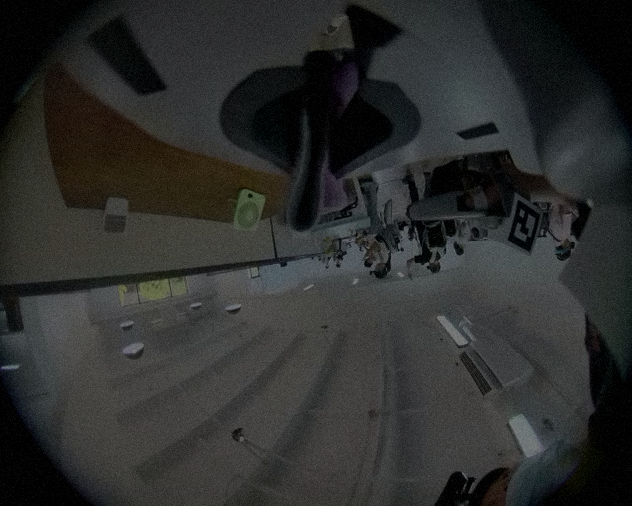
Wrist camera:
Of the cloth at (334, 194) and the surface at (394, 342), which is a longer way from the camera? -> surface at (394, 342)
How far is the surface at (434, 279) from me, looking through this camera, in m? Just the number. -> 3.6
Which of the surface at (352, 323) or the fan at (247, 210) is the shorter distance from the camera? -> fan at (247, 210)
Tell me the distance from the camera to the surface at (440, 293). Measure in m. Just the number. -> 3.5
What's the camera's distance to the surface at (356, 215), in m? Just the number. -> 1.6
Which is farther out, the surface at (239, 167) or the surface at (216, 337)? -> surface at (216, 337)
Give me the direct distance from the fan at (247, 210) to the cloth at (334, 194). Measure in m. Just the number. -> 0.6
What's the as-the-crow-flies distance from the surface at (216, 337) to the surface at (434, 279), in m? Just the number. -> 7.2
